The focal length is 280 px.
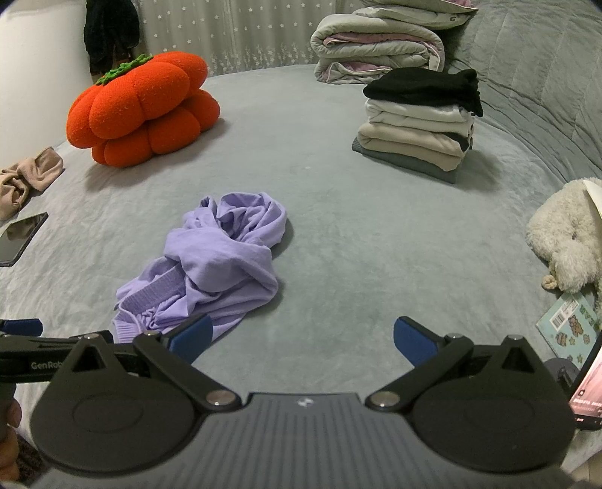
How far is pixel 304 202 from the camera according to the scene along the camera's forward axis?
40.0 centimetres

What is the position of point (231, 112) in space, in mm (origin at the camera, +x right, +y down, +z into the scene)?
(-218, -414, 751)

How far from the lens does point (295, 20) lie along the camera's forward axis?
1.767m

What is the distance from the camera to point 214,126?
2.212ft

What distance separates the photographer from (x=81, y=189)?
531mm

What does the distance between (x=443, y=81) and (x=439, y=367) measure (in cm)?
41.6

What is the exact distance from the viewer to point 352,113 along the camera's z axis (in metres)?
0.666

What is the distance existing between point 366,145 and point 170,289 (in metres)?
0.400

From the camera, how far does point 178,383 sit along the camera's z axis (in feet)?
0.203

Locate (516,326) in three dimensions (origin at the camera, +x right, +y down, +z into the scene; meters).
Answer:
(0.229, 0.082, 0.229)

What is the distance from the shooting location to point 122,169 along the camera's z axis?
56.6cm

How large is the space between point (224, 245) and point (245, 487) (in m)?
0.232

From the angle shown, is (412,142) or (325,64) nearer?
(412,142)

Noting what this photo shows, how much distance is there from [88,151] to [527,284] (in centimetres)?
121.6

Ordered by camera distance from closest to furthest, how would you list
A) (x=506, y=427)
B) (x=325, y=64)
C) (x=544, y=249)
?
(x=506, y=427)
(x=544, y=249)
(x=325, y=64)

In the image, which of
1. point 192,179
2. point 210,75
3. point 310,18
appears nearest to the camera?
point 192,179

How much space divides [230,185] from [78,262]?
29.6 centimetres

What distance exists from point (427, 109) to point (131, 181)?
0.586m

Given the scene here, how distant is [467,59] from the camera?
73.1 cm

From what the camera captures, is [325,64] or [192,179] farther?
[325,64]

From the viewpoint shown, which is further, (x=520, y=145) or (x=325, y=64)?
(x=325, y=64)

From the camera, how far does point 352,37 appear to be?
797 millimetres

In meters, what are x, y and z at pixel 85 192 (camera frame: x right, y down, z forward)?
(-0.528, -0.141, 0.516)
